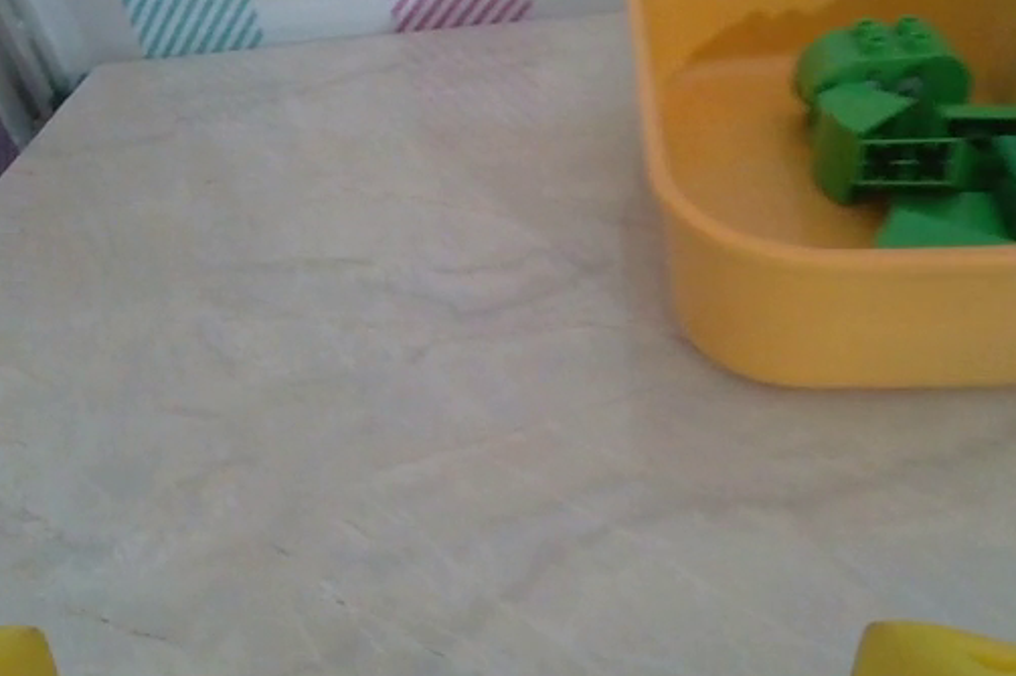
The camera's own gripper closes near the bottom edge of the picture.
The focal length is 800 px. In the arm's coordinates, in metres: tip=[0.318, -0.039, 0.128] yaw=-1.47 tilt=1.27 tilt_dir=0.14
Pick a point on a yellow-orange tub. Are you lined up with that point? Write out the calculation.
Yellow-orange tub: pixel (863, 310)
Spot straight below the gripper: below the picture
Error right in the picture ≈ 0.107 m
Error up in the picture ≈ 0.124 m
Picture right, in the arm's axes = (cos(yaw), sin(yaw)) = (cos(-1.47), sin(-1.47)) = (0.101, -0.995)
Picture up, in the arm's axes = (-sin(yaw), cos(yaw)) = (0.995, 0.101)
Move = error right × picture right + error up × picture up = 0.107 × (0.101, -0.995) + 0.124 × (0.995, 0.101) = (0.134, -0.094) m
Goal = tip + move = (0.318, -0.039) + (0.134, -0.094) = (0.452, -0.133) m
Distance to move = √(0.134² + (-0.094)²) = 0.164 m
Lined up (within 0.02 m)? 0.164 ≥ 0.02, so no
